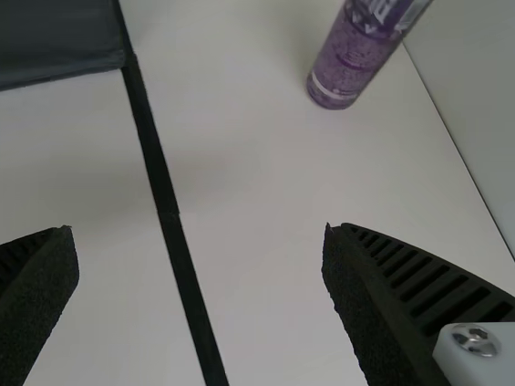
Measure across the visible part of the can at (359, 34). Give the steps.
True size ~ 5.8 cm
Opposite edges: (336, 17), (389, 58)
Size in pixels = sqrt((389 - 336)**2 + (58 - 17)**2) = 67 px
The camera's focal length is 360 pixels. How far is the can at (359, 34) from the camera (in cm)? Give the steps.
Distance = focal length * true size / size in pixels = 360 * 5.8 / 67 = 31.2 cm
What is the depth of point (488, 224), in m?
0.357
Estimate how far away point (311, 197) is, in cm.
34.4
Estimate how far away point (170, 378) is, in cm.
28.7
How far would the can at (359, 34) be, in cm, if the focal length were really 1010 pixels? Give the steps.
Distance = focal length * true size / size in pixels = 1010 * 5.8 / 67 = 87.4 cm
